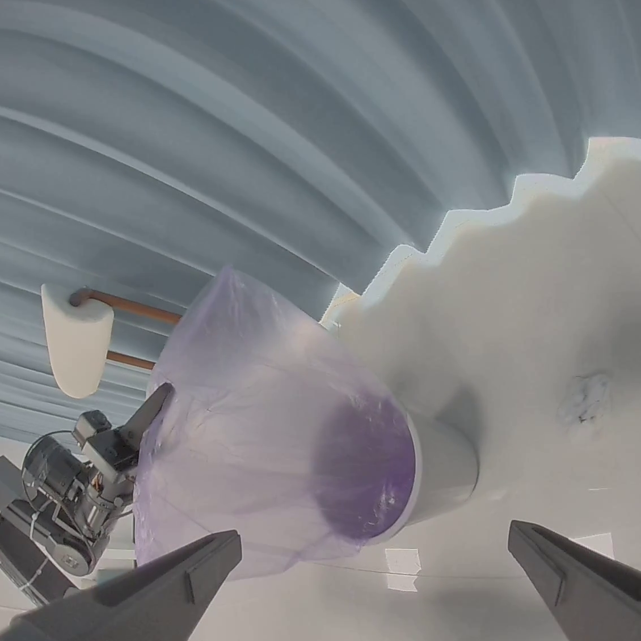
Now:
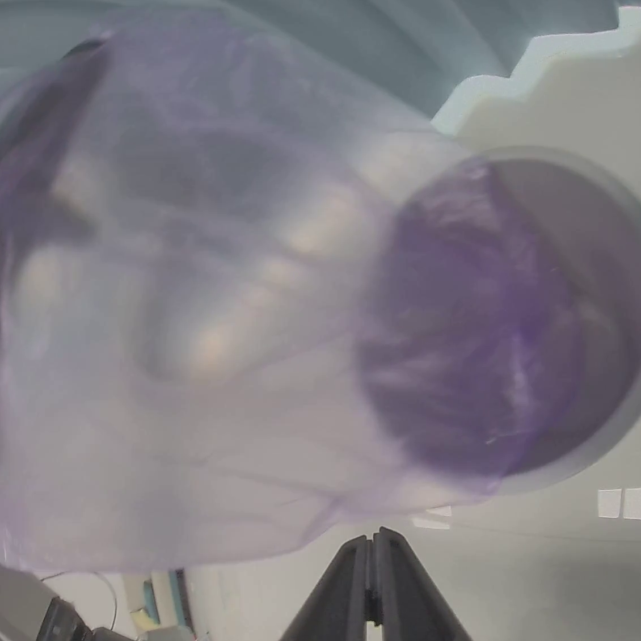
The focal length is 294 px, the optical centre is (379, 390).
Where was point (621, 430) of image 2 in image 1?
[401, 522]
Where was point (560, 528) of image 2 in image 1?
[444, 570]
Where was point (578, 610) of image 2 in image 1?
[462, 624]
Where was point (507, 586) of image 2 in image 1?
[419, 611]
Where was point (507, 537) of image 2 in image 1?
[415, 578]
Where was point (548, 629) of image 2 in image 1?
[447, 639]
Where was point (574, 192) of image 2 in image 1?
[400, 417]
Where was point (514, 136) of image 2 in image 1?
[421, 305]
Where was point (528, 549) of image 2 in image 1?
[428, 585]
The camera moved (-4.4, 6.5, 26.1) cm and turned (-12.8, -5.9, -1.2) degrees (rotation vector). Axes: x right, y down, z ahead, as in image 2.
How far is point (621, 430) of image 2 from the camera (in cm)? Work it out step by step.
Match in image 1: (401, 522)
Lens distortion: too large to triangulate
Depth by eye ≈ 10.6 cm
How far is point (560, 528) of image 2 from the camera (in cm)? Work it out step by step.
Match in image 1: (444, 570)
Lens distortion: too large to triangulate
Depth by eye ≈ 30.5 cm
